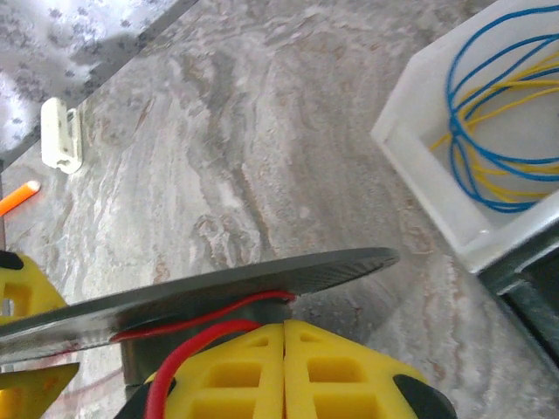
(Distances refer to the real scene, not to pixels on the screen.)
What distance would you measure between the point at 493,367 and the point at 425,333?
41 mm

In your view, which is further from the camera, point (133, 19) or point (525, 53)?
point (133, 19)

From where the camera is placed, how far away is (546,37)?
0.685 feet

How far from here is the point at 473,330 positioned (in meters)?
0.216

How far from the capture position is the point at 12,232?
0.459 metres

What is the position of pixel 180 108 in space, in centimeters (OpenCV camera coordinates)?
(-11.9, -12.0, 40.2)

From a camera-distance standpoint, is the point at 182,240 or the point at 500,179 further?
the point at 182,240

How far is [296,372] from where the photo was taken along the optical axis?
0.065 meters

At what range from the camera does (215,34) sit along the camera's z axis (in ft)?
1.387

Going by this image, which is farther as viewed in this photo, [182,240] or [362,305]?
[182,240]

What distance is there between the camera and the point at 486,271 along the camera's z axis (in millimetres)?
193

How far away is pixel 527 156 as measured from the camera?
0.233 m

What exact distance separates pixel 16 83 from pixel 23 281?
0.521 meters

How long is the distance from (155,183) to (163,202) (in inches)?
1.12

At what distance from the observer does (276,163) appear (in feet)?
1.052

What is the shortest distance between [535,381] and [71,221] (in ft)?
1.538

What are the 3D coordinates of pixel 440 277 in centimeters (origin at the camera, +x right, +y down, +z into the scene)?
(11.0, 4.6, 23.4)
